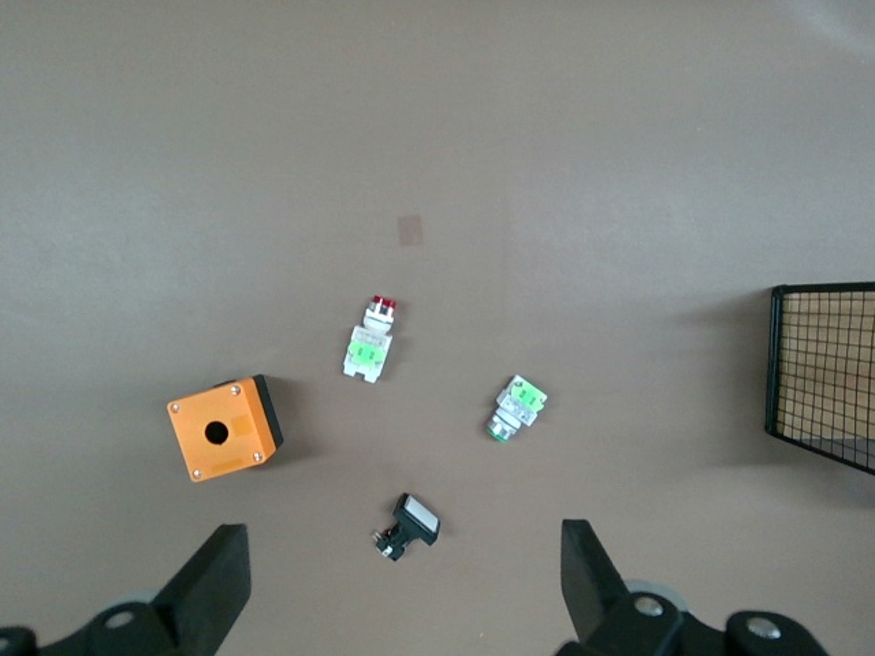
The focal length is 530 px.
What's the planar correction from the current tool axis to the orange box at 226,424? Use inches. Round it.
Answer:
Left by 7 inches; down by 2 inches.
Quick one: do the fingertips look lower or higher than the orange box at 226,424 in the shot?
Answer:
Lower.
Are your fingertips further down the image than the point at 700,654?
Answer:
No.
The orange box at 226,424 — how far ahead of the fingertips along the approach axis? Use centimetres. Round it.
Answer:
31 centimetres.
